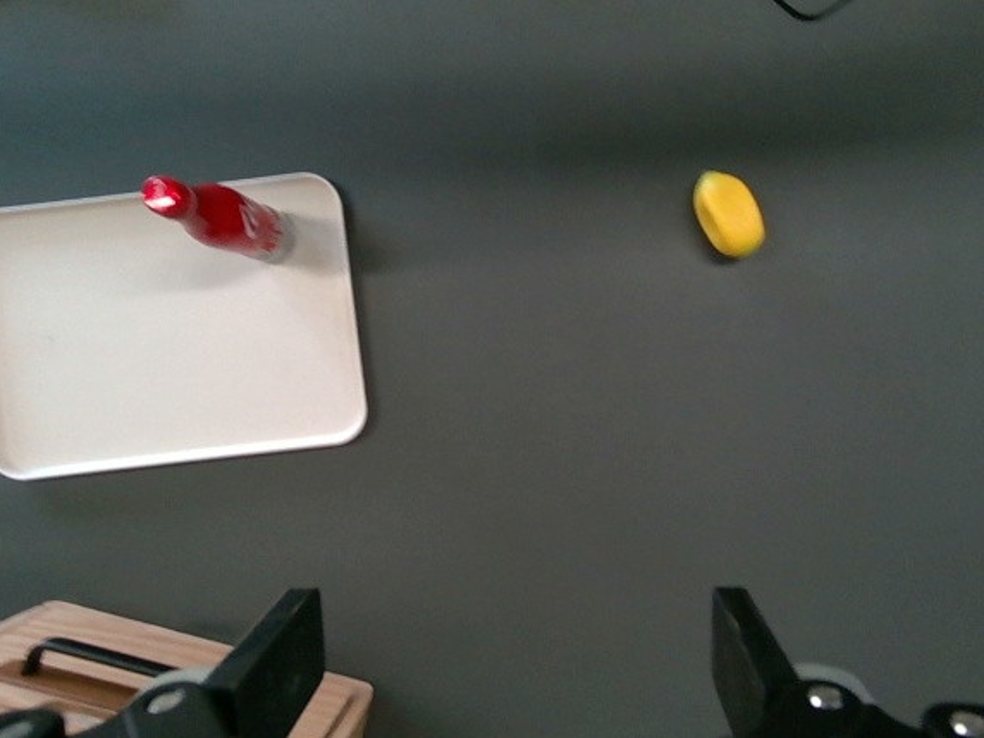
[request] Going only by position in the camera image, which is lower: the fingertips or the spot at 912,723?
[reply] the spot at 912,723
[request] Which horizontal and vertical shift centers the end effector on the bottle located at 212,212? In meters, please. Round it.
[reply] left by 0.24 m, up by 0.13 m
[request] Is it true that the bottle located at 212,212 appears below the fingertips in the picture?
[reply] no
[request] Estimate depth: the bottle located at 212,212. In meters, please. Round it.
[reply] 0.48 m
